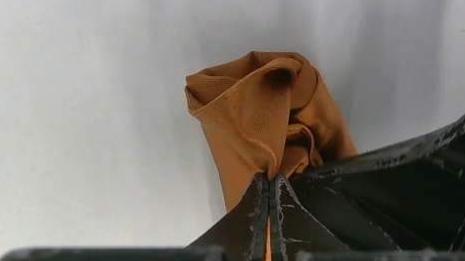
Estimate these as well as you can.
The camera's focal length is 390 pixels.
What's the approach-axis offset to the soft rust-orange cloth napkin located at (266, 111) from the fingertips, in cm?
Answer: 1.8 cm
